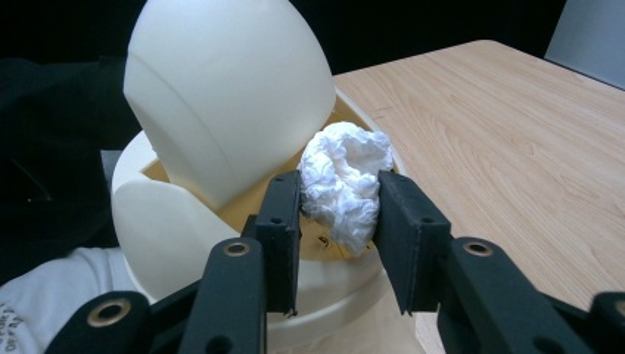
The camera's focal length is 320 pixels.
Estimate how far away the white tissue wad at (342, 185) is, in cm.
9.3
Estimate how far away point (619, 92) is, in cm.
40.8
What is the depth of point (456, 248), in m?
0.067
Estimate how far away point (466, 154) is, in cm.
36.2
